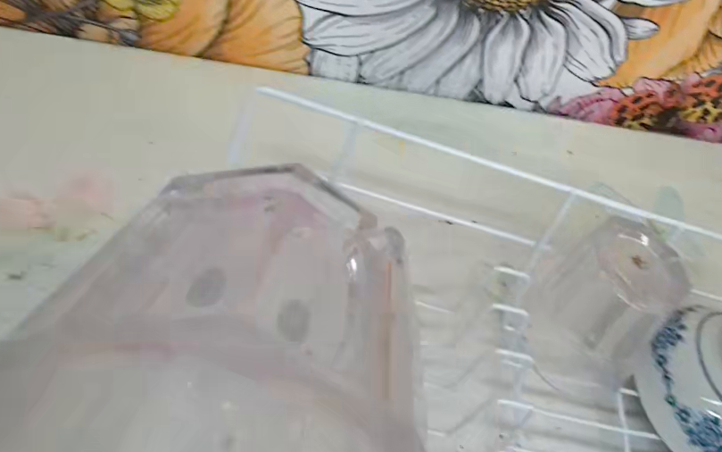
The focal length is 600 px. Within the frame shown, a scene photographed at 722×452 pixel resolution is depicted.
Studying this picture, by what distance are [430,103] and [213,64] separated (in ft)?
0.613

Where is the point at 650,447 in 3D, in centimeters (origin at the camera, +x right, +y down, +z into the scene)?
(20.9, 14.8, 42.3)

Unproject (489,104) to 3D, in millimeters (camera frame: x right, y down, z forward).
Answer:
(131, -116, 589)

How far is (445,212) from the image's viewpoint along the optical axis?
1.572 feet

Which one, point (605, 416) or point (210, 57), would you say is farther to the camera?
point (210, 57)

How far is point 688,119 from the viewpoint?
0.625m

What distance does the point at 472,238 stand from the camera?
47.2 cm

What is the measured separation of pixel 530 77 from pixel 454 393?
299 mm

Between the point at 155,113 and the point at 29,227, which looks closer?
the point at 29,227

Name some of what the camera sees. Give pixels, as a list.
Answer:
- clear tumbler [155,444]

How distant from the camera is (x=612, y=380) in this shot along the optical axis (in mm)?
440

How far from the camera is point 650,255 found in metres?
0.361

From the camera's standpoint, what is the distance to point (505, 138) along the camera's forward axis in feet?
1.776

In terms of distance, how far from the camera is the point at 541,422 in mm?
411

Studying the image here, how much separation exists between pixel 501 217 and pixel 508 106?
0.151 metres

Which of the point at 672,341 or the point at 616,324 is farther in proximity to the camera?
the point at 672,341

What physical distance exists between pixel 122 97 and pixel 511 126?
32.8 centimetres

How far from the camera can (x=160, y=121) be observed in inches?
17.78
